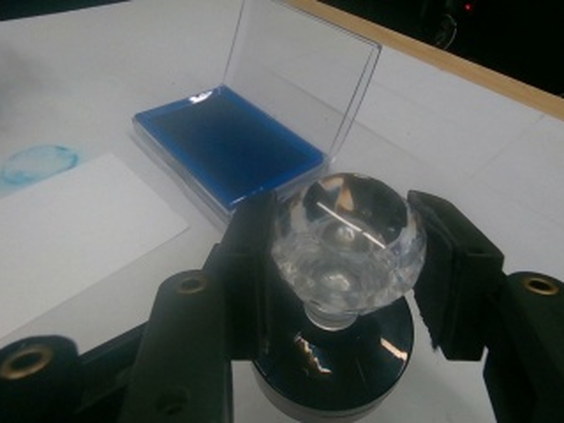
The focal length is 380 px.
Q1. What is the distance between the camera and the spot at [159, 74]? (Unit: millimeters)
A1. 393 millimeters

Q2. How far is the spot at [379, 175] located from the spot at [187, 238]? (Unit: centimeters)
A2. 14.6 centimeters

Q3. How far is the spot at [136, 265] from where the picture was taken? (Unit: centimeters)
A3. 22.6 centimeters

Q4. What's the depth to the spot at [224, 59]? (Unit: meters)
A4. 0.423 meters

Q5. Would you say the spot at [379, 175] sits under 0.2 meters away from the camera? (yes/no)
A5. no

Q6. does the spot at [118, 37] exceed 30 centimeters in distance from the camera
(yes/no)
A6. yes

